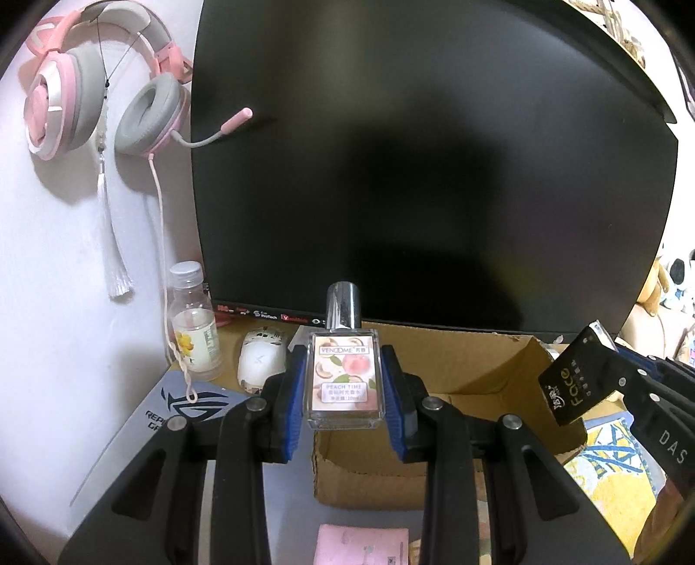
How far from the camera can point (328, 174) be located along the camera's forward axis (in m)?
0.202

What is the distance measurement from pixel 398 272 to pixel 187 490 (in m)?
0.226

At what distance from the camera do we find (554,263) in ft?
0.713

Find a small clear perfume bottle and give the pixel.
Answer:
(345,374)

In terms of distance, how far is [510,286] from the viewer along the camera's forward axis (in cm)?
23.8

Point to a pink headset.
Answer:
[100, 83]

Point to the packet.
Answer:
(574, 383)

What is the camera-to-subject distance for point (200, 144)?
0.180m

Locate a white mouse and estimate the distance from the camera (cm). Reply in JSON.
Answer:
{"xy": [261, 361], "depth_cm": 30.4}

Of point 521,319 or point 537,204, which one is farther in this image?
point 521,319

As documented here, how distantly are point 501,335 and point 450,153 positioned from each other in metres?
0.193

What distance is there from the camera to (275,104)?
0.562 feet

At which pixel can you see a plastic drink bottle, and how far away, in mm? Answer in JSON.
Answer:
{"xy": [193, 326], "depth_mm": 269}

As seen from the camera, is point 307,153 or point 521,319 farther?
point 521,319

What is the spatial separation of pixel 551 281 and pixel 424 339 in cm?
15.9

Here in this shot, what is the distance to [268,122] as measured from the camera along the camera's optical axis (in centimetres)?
18.0

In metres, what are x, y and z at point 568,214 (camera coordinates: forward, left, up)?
(0.188, -0.222, 0.070)

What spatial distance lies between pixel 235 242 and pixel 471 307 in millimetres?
245

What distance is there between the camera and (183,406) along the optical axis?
0.254m

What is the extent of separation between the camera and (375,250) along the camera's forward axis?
233 mm

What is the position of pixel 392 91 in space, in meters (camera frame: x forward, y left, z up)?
(0.160, -0.037, 0.145)

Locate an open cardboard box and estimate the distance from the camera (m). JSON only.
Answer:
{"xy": [456, 361], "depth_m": 0.270}
